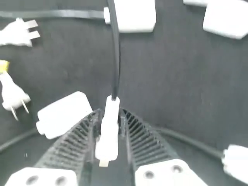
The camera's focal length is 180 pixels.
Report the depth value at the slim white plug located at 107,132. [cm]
Somewhere near 11.7cm.
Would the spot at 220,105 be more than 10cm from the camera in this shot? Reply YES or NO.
YES
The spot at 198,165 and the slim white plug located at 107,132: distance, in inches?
Straight line: 4.9in.
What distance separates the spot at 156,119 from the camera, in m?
Close to 0.192m.
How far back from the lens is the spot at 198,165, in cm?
Maybe 18.6cm.
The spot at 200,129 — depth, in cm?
The camera is 19.2cm from the spot at 200,129.
